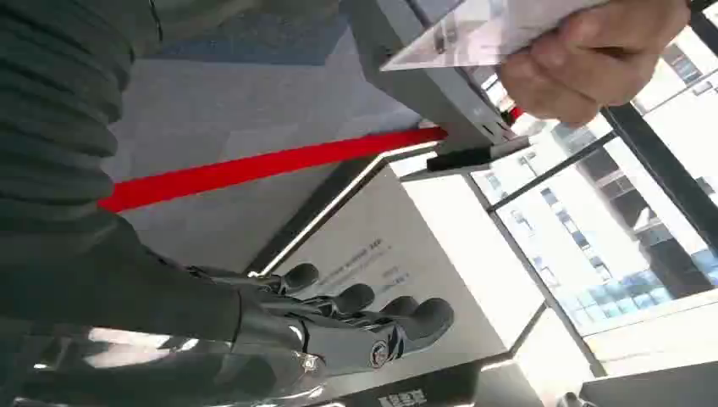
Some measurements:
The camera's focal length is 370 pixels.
I'm trying to figure out if the spot at (419, 104) or the spot at (268, 170) is closer to the camera. Which?
The spot at (268, 170)

Is the spot at (500, 133) more distant from the camera than 1700 millimetres?
No

Estimate, in the real 3D scene, the distance from the spot at (500, 133) to the spot at (419, 104). No need to be exact.
263 millimetres

